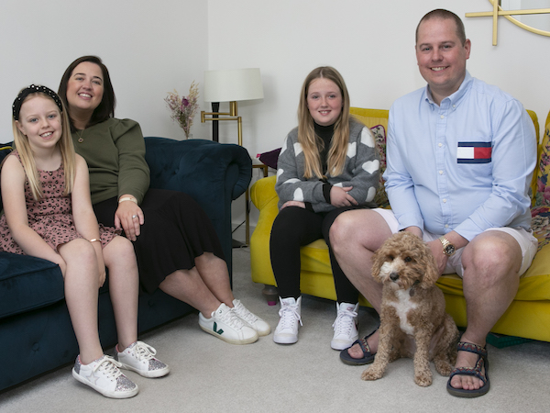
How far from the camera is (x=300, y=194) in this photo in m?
2.21

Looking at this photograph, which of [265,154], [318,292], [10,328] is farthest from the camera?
[265,154]

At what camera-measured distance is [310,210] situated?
222 cm

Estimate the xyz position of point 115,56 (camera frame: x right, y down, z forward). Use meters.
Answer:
(-0.91, -0.86, 3.18)

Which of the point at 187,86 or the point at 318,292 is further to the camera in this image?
the point at 187,86

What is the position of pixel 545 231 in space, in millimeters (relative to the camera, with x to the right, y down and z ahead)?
(1008, 94, 2041)

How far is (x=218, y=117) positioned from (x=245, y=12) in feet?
2.41

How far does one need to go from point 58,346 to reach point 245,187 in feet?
3.31

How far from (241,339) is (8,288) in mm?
819

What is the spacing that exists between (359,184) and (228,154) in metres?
0.55

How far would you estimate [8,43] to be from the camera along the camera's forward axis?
2.63 m

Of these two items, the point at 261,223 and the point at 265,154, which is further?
the point at 265,154

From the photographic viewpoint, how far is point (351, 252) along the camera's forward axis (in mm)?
1941

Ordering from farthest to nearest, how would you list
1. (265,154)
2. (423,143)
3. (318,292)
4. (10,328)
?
1. (265,154)
2. (318,292)
3. (423,143)
4. (10,328)

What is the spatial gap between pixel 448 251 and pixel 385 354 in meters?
0.39

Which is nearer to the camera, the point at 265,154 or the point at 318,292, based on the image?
the point at 318,292

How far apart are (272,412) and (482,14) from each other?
223 centimetres

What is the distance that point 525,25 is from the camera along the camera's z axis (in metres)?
2.70

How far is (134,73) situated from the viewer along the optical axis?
3.30m

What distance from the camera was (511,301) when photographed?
181cm

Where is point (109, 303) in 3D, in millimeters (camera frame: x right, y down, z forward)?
(-560, 327, 1887)

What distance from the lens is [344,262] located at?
198 cm

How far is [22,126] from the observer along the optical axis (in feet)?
5.97
